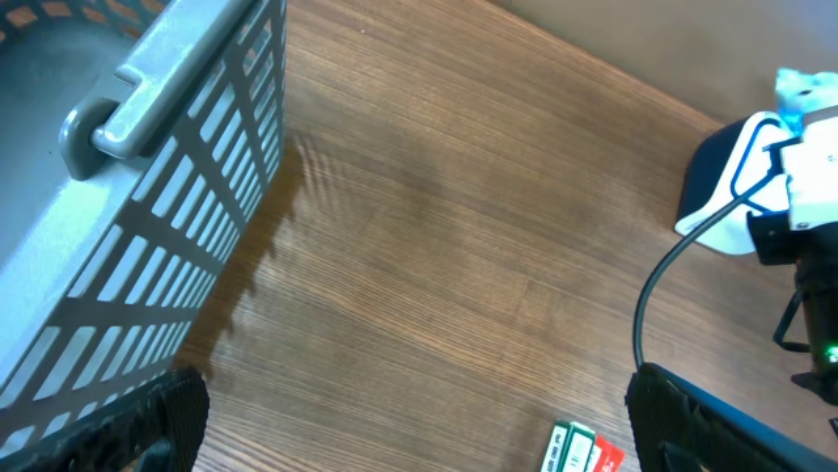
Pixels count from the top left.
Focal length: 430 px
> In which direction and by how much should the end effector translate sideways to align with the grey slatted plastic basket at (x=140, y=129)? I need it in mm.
Left 76 millimetres.
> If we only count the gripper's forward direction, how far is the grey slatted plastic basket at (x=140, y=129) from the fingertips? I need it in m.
0.046 metres.
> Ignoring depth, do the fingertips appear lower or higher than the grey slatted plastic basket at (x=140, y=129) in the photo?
Lower.
